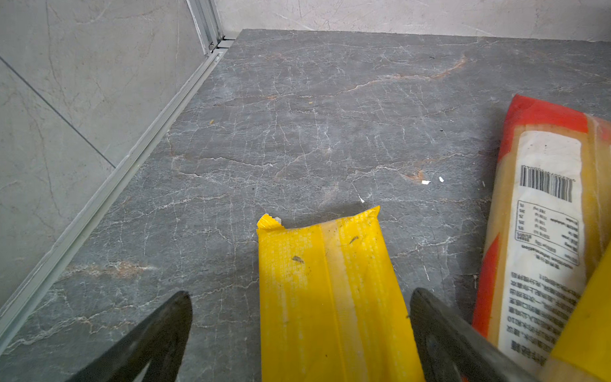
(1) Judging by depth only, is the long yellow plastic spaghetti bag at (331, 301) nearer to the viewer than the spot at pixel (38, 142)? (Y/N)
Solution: Y
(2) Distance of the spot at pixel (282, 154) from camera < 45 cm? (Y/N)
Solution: Y
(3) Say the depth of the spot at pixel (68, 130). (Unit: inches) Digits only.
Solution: 8.7
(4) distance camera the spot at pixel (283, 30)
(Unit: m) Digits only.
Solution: 0.360
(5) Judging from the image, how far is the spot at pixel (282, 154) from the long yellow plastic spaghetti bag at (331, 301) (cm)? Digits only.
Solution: 13.3
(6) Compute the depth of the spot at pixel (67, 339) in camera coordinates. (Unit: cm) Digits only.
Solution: 14.0
